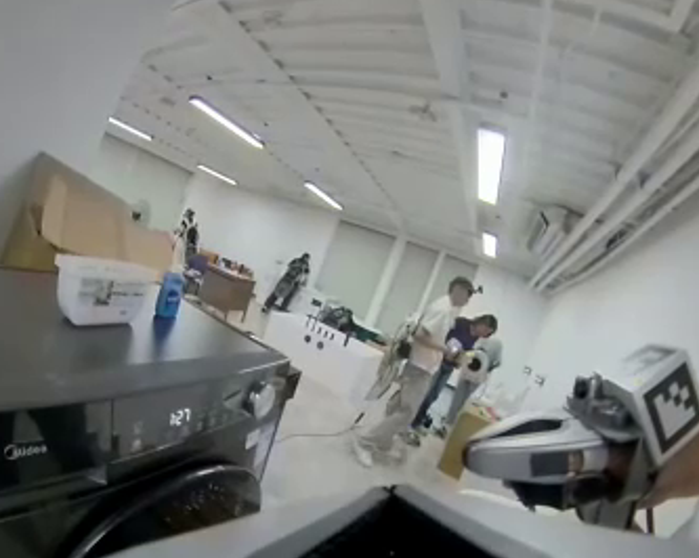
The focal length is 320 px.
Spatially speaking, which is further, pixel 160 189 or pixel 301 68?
pixel 160 189

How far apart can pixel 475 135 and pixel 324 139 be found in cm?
208.6

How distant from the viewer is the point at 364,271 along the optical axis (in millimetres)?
5123

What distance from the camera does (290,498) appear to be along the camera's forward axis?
1.624 meters

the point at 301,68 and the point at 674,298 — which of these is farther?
the point at 301,68

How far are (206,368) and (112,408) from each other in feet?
0.566

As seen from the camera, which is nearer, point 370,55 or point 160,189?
point 370,55

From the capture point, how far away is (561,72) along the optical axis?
4.793 feet

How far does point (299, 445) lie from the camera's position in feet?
7.409

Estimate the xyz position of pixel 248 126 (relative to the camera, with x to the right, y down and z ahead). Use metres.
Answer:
(-1.428, -2.175, 4.347)

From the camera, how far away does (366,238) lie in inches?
204.65

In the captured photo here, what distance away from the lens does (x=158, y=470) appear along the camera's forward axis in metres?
0.361

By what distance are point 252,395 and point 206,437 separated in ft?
0.362

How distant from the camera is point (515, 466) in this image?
178 millimetres

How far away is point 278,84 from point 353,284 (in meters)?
3.040

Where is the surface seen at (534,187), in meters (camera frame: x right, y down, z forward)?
(1.812, -0.973, 2.872)

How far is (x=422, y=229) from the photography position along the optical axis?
5058 mm

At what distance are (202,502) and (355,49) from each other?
267.3 centimetres

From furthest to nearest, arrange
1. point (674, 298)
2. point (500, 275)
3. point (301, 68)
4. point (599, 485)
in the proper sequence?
point (500, 275), point (301, 68), point (674, 298), point (599, 485)

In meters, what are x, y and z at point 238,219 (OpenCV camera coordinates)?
(-1.894, -1.048, 5.376)

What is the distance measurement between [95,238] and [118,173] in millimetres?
5699

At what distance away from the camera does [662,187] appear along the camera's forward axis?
146.8 centimetres

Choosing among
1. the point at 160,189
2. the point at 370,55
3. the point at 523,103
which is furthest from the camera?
the point at 160,189
